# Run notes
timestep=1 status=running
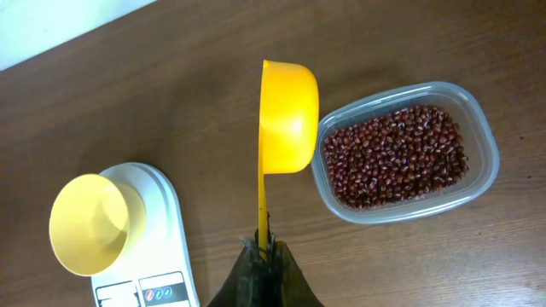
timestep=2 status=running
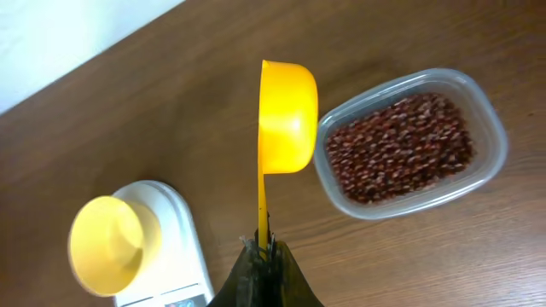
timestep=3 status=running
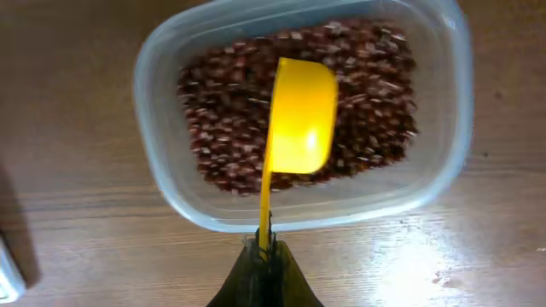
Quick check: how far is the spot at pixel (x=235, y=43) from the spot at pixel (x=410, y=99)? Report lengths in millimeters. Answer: around 104 mm
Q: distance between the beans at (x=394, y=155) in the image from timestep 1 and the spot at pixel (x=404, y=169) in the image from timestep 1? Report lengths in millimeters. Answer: around 17 mm
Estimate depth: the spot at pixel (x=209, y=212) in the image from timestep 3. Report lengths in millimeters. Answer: around 154 mm
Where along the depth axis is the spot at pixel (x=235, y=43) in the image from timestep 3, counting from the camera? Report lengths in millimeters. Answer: around 154 mm
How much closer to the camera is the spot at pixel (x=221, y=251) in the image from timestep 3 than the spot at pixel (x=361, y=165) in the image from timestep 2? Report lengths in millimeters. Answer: 55 mm
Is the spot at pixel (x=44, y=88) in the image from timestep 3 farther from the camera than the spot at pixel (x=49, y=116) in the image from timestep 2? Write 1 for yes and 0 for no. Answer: 0
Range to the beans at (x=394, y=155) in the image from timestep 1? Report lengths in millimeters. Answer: around 288 mm
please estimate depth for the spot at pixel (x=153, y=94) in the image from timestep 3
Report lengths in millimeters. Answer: around 142 mm
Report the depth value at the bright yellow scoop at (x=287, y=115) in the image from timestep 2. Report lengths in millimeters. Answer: around 119 mm
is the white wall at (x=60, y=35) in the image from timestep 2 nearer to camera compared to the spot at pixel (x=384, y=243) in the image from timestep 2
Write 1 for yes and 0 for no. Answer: 0
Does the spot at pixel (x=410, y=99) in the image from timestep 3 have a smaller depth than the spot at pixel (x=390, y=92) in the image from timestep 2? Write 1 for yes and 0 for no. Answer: 1
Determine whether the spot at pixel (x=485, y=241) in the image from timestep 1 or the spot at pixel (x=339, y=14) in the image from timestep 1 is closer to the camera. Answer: the spot at pixel (x=485, y=241) in the image from timestep 1
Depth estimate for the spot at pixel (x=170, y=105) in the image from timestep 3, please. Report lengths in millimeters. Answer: around 155 mm
